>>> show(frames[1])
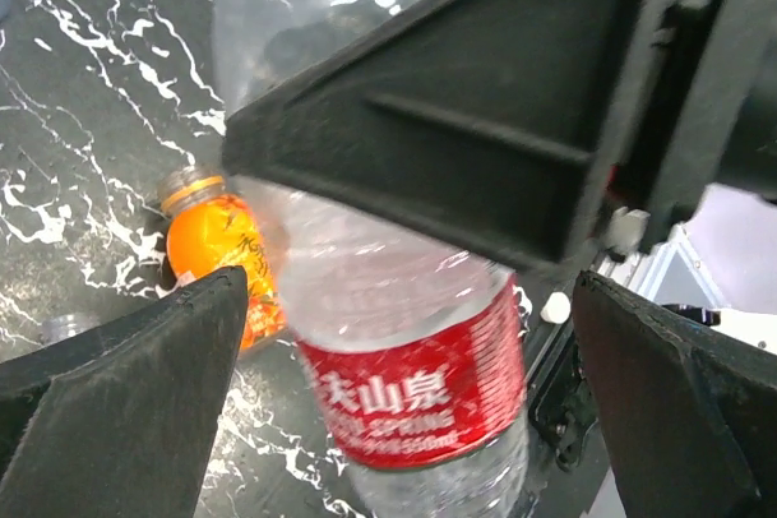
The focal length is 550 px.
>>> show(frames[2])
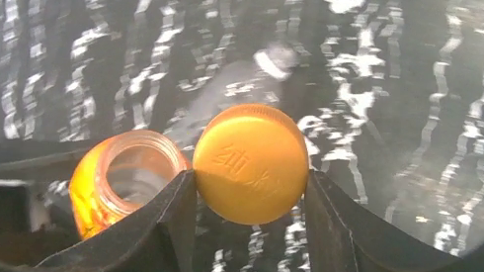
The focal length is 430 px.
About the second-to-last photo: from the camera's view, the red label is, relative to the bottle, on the right.
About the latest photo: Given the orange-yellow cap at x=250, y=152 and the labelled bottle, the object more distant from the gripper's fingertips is the labelled bottle.
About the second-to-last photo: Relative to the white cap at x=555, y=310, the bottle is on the left in the image.
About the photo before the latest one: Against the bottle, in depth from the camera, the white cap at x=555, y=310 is farther.
